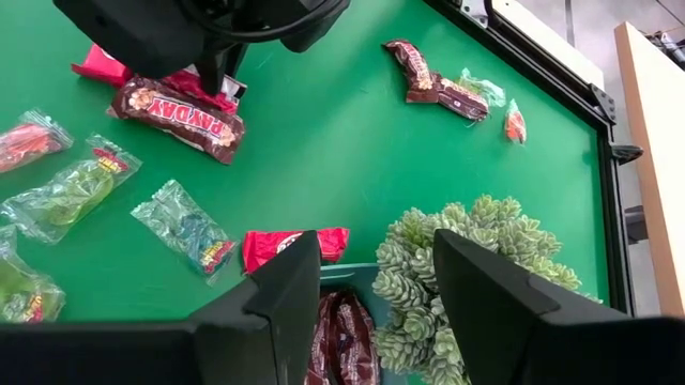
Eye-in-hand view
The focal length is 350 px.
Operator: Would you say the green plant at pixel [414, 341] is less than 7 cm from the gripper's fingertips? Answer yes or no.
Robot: no
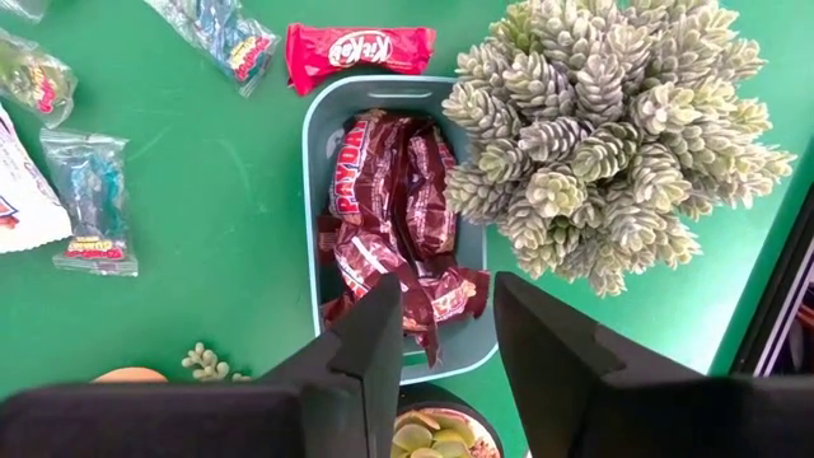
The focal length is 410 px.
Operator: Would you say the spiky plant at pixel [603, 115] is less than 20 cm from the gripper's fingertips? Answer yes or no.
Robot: yes
